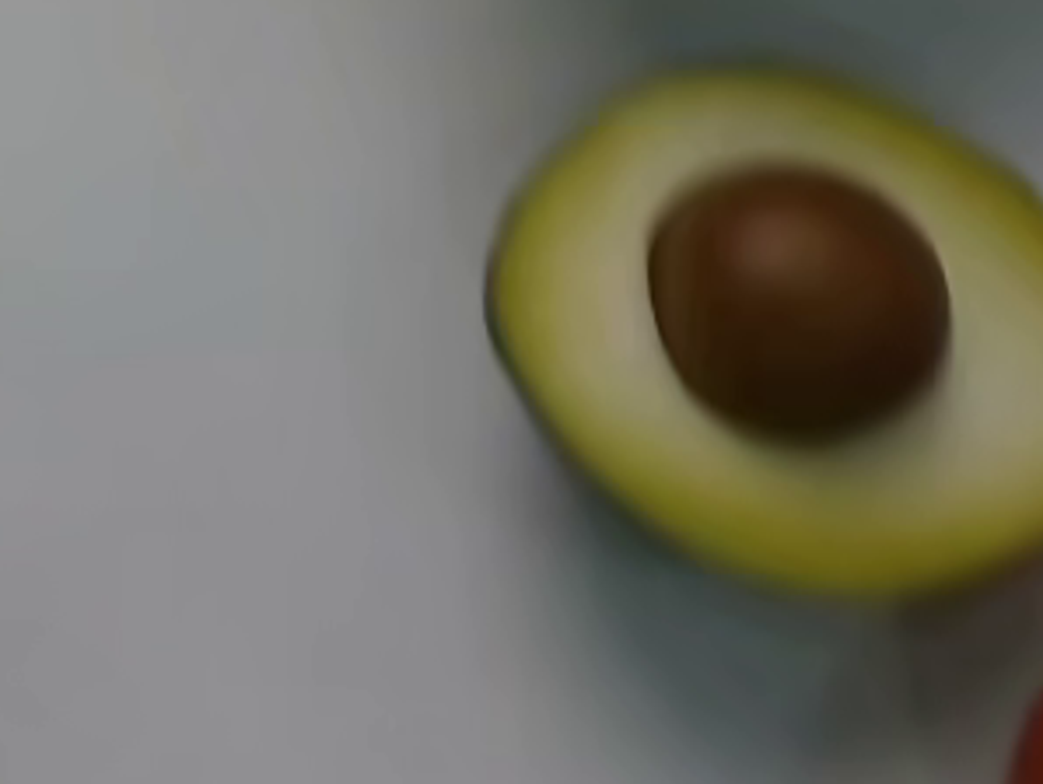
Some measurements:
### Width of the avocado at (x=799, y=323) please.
approximately 7.6 cm

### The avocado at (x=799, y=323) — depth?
approximately 25.5 cm

